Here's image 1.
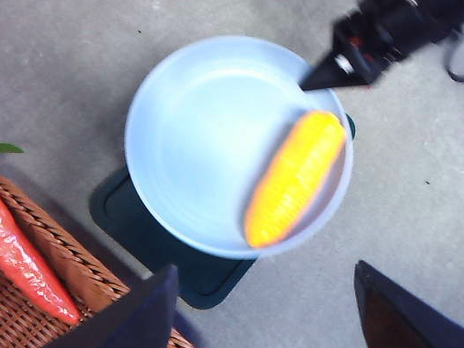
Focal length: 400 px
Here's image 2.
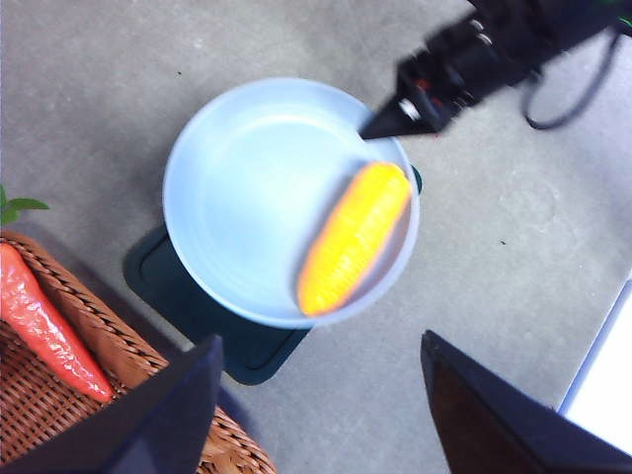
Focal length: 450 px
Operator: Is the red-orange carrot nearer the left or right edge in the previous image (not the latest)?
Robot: left
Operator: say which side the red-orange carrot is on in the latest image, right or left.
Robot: left
